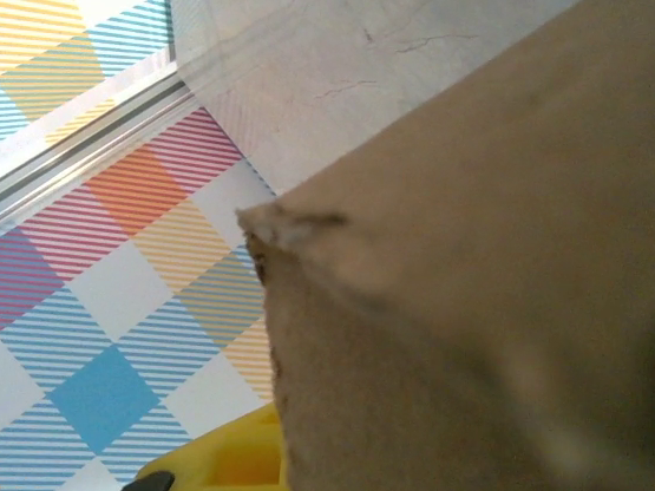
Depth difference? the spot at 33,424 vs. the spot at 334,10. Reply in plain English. 238 mm behind.
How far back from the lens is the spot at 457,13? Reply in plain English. I'd say 197 mm.
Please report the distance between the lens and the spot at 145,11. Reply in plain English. I'd say 429 mm.
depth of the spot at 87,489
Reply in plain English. 496 mm from the camera.
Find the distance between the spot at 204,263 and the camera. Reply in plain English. About 568 mm.
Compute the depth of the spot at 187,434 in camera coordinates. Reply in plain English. 531 mm, roughly.
